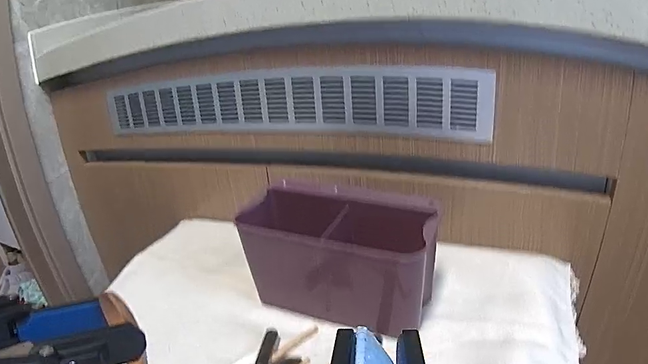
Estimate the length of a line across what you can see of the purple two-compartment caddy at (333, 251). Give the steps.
Actual size ≈ 13.0 cm
Edge pixels: (324, 320), (342, 191)
Size in pixels = √((342 - 324)² + (320 - 191)²) = 130 px
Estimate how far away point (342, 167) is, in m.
0.51
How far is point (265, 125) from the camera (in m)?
0.50
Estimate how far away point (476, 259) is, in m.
0.48
